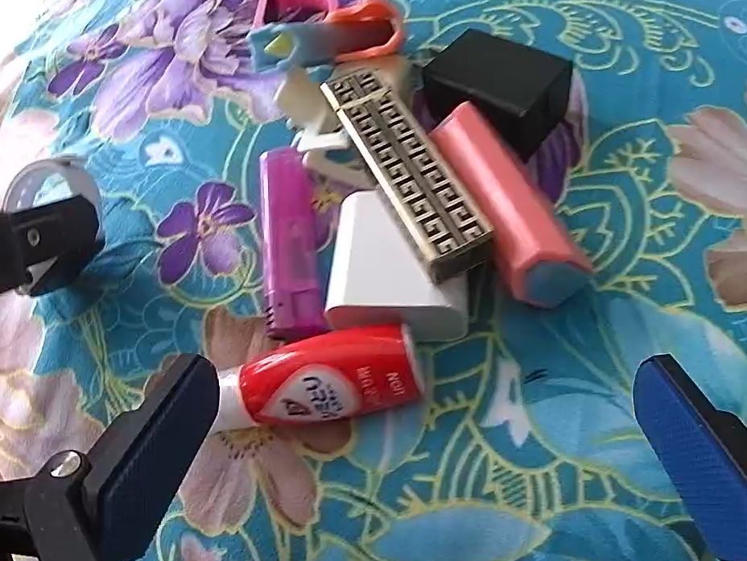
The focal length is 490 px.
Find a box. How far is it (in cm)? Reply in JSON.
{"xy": [498, 91], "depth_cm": 18.0}
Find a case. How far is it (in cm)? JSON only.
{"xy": [510, 204], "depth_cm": 13.8}
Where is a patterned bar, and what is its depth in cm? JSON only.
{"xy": [410, 172], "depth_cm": 14.2}
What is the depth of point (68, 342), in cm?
15.8
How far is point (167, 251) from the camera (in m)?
0.179
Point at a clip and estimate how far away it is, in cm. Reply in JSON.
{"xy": [337, 35], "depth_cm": 19.0}
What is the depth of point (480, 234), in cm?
13.1
